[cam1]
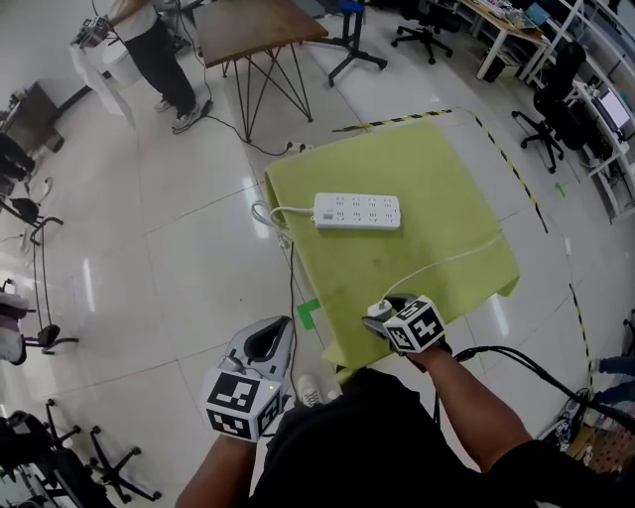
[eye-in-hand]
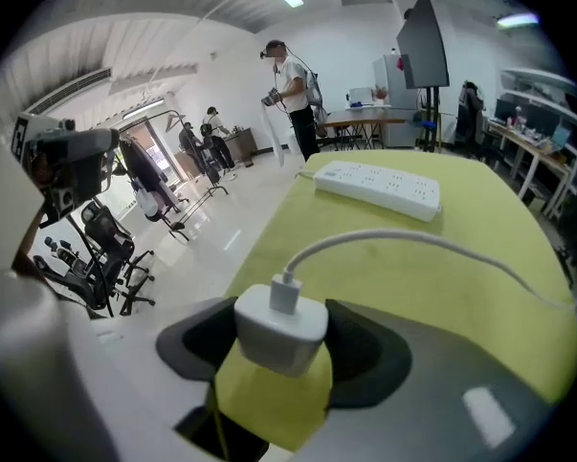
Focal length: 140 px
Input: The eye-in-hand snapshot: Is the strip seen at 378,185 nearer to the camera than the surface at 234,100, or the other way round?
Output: The strip seen at 378,185
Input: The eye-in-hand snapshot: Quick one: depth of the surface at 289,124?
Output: 282 centimeters
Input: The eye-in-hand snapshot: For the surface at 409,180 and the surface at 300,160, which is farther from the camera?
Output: The surface at 300,160
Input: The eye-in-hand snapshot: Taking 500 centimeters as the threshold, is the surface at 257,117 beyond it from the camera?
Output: No
